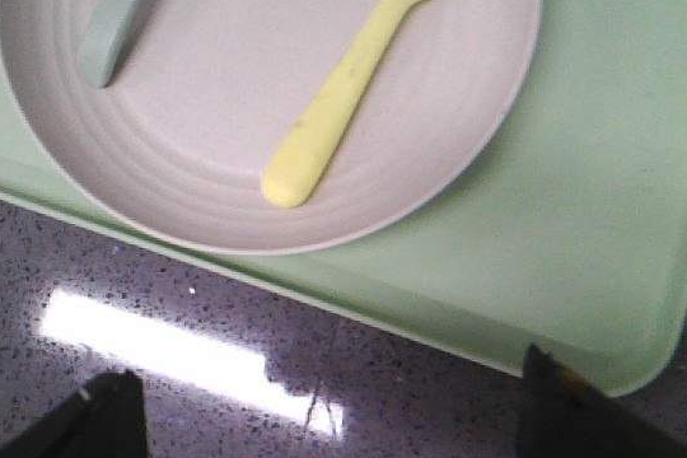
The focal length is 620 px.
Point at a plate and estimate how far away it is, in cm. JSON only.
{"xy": [244, 31], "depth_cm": 28.3}
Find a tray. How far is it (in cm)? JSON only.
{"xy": [564, 244], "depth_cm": 26.2}
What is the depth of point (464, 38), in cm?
27.5
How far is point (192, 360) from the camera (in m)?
0.273
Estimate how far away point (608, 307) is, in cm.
25.8
